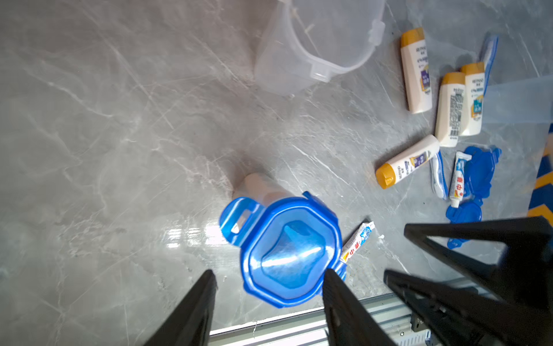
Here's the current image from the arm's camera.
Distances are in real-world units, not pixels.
Estimate the distance that separates point (x=326, y=298) and point (x=139, y=310).
30.2 cm

Estimate the camera's range to point (x=140, y=325).
27.4 cm

Between point (x=494, y=164) and point (x=41, y=100), how far is it?
75.7 cm

